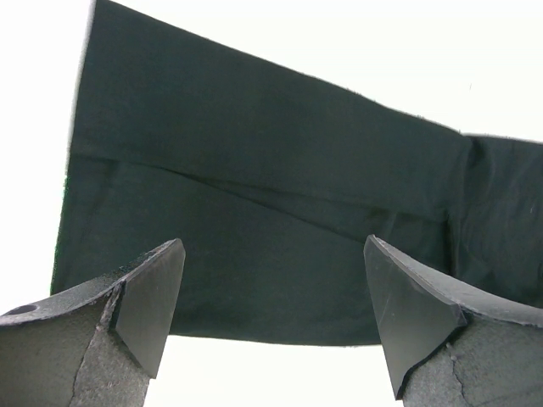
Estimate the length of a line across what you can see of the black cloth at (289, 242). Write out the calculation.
Real span ≈ 27.3 cm
Opposite edges: (257, 340), (341, 88)
Span in pixels = √((341 − 257)² + (340 − 88)²) = 266 px
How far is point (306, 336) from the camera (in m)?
0.36
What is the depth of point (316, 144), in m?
0.34
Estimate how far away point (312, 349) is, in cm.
37.0
